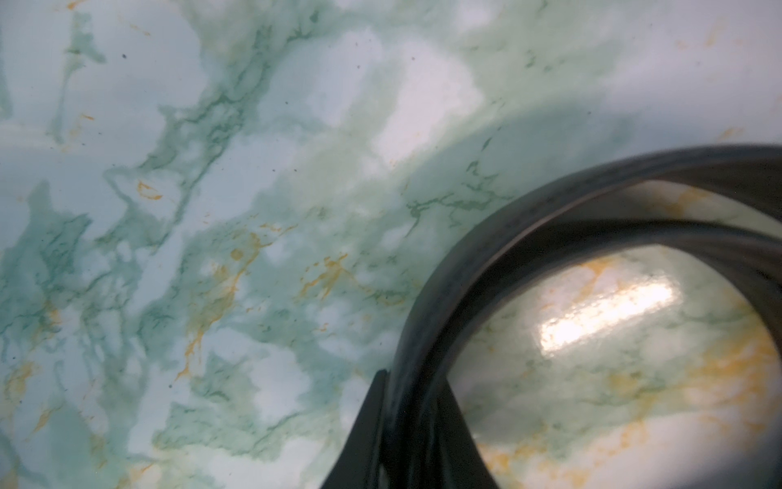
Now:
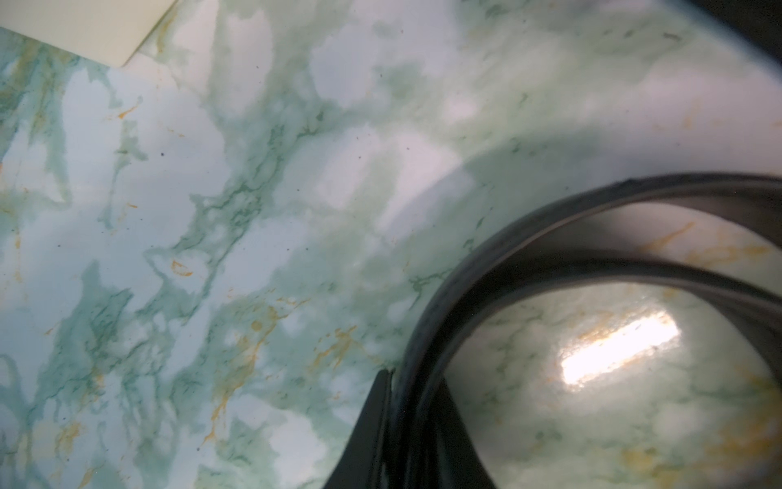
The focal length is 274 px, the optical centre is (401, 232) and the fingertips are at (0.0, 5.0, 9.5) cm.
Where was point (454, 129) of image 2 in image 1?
[466, 37]
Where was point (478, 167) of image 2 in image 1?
[489, 82]
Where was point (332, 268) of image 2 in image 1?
[322, 192]
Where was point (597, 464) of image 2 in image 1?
[584, 388]
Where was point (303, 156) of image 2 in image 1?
[293, 64]
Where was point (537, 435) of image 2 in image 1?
[528, 362]
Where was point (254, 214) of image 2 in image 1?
[235, 130]
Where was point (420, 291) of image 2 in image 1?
[418, 217]
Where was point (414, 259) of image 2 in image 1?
[413, 182]
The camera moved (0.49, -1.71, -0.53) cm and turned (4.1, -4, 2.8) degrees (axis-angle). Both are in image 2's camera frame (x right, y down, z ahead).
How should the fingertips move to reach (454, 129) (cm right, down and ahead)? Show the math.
Match in image 1: (466, 37)
Lens distortion: small
With the camera's turn undone = (466, 37) rotated by (-4.1, 4, -2.8) degrees = (474, 59)
Shift in y = 59 - 129 = -70 px
Pixels from centre = 59 - 232 = -173 px
Depth = (focal length * move down - pixels from centre * move ahead) / shift = (274 * (-1.71) - (-173) * (-0.53)) / (-70) = (-468.54 - 91.69) / (-70) = -560.23 / (-70) = 8.0 cm
Right of the camera: about 1.6 cm
Down from the camera: about -2.8 cm
From the fingertips = (right, down, depth) - fingertips = (1.6, -2.8, 8.0) - (0.0, 5.0, 9.5) = (1.6, -7.8, -1.5) cm
Between the fingers? no
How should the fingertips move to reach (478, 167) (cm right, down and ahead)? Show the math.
Match in image 1: (489, 82)
Lens distortion: small
With the camera's turn undone = (489, 82) rotated by (-4.1, 4, -2.8) degrees = (500, 99)
Shift in y = 99 - 167 = -68 px
Pixels from centre = 99 - 232 = -133 px
Depth = (focal length * move down - pixels from centre * move ahead) / shift = (274 * (-1.71) - (-133) * (-0.53)) / (-68) = (-468.54 - 70.49) / (-68) = -539.03 / (-68) = 7.9 cm
Right of the camera: about 2.2 cm
Down from the camera: about -1.7 cm
From the fingertips = (right, down, depth) - fingertips = (2.2, -1.7, 7.9) - (0.0, 5.0, 9.5) = (2.2, -6.7, -1.6) cm
Between the fingers? no
